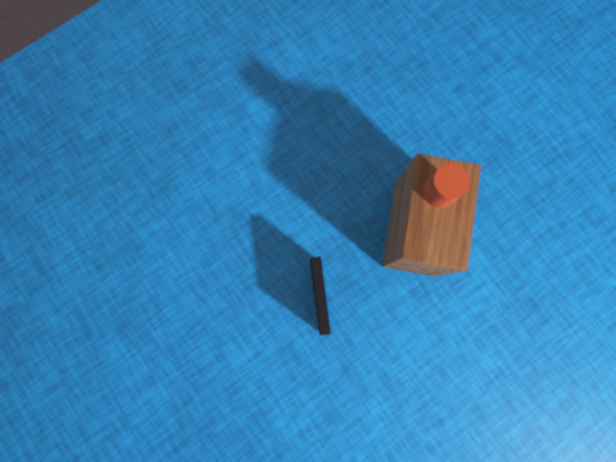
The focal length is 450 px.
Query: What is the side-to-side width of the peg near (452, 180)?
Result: approximately 2.1 cm
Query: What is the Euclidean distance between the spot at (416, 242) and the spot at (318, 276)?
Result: approximately 7.5 cm
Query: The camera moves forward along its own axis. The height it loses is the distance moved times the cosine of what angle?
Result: approximately 9 degrees
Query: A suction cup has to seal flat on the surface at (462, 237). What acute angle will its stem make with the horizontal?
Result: approximately 90 degrees
